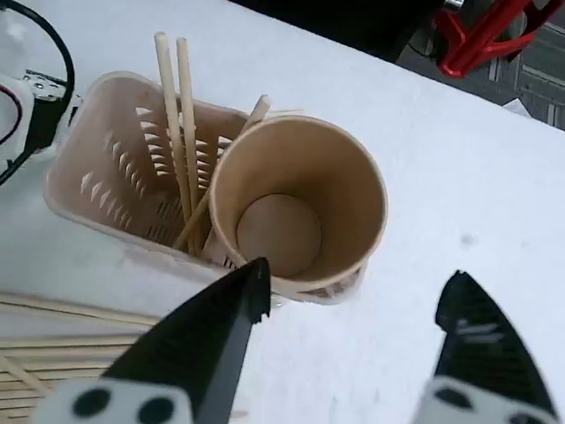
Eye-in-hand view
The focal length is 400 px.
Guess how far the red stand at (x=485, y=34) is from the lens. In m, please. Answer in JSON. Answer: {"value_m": 1.170}
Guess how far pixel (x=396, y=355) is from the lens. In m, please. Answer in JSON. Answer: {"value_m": 0.334}
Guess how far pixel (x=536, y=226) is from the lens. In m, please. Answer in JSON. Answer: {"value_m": 0.386}
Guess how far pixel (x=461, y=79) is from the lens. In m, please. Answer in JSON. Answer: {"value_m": 1.313}
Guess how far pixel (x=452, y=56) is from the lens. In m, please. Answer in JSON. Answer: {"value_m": 1.285}
